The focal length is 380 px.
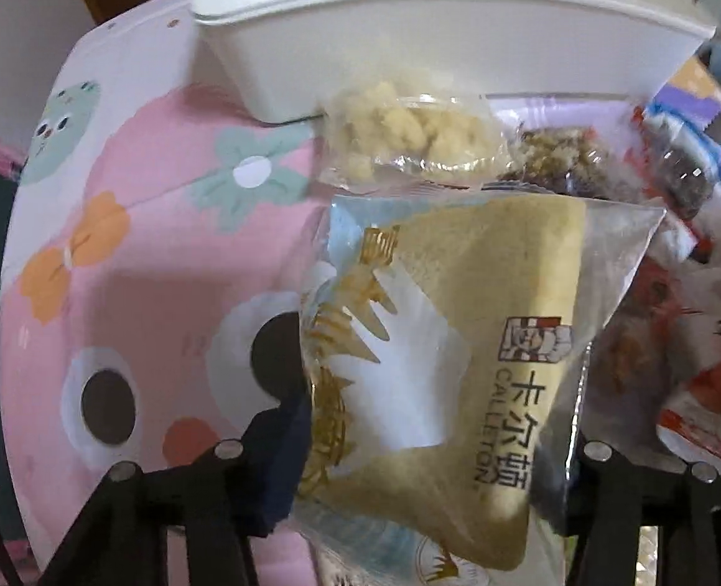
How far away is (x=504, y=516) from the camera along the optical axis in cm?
6.9

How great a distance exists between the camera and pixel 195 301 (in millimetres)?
186

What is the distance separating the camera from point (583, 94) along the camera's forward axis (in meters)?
0.190

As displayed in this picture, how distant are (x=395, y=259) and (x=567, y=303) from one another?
0.163ft

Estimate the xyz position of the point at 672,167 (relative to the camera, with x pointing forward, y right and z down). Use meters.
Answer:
(0.169, 0.192, -0.078)

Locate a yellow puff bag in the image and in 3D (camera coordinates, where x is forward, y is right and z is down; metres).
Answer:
[410,139], at (0.168, 0.022, -0.072)

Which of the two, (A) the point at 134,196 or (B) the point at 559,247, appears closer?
(B) the point at 559,247

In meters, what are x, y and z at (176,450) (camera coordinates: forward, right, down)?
(0.165, -0.094, 0.078)

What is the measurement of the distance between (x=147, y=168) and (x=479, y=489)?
250 millimetres

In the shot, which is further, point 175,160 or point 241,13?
point 175,160

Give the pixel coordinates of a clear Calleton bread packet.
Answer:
(460, 356)

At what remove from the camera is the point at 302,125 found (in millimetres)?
210

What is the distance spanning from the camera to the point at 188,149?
0.214 meters

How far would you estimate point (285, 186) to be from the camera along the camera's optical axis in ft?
0.655

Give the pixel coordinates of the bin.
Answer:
(410, 14)

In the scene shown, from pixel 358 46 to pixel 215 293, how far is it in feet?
0.449

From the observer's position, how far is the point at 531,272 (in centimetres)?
8.4

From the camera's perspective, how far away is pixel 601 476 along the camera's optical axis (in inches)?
2.45

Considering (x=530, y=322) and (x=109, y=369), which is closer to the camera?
(x=530, y=322)

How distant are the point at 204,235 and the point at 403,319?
14.1 centimetres
